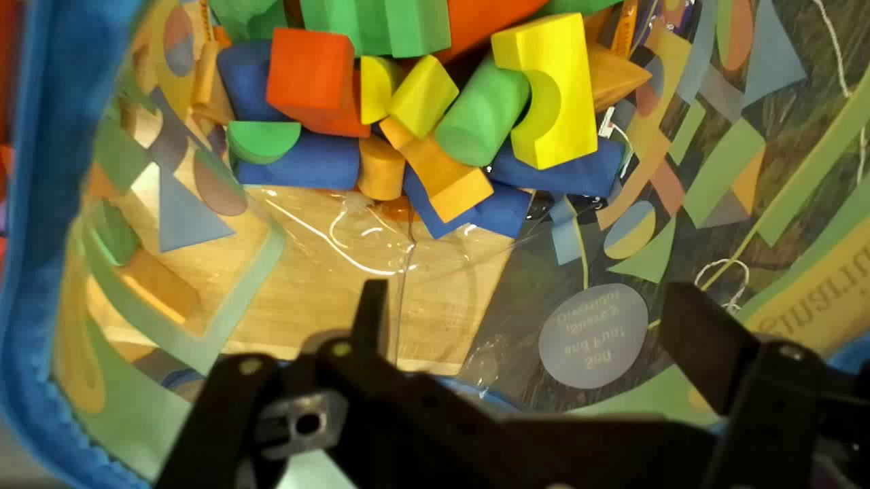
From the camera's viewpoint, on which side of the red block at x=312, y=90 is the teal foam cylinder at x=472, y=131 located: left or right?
right

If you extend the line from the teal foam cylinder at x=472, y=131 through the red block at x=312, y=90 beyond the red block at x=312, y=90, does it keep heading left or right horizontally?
left

